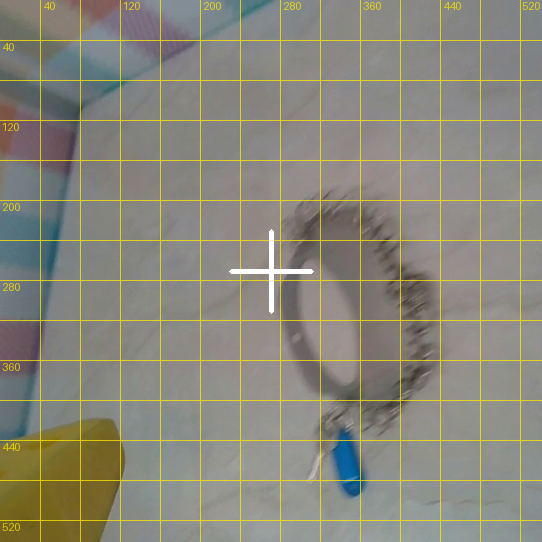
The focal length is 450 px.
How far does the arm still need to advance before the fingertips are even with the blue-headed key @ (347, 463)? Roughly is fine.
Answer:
The blue-headed key @ (347, 463) is 6 in ahead.
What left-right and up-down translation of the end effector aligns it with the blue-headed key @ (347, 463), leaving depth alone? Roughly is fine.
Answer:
Translate 0 in to the right and 8 in down.
